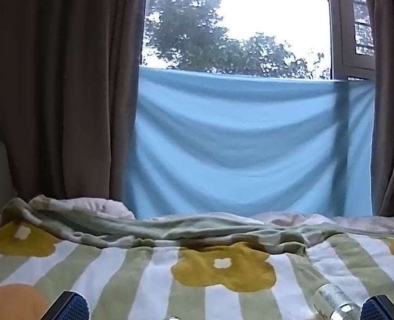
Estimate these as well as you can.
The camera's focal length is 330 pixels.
Who is nearer to the camera, the blue cloth at 252,143 or the pale label at 337,309? Answer: The pale label.
Tell me how much more distant pixel 393,36 is than pixel 229,264. Answer: 0.35 m.
If you stretched a string from the pale label at 337,309 straight to the blue cloth at 252,143, how long would it be? Answer: 0.90 m.
distance camera pixel 193,209 Answer: 1.32 m.
Camera distance of pixel 216,148? Answer: 1.30 m.
Please give distance of pixel 224,178 from pixel 229,264. Answer: 0.60 m.
What's the range from the camera to pixel 97,111? Answer: 1.12 m.
What is the depth value of pixel 224,178? Answer: 1.32 m.
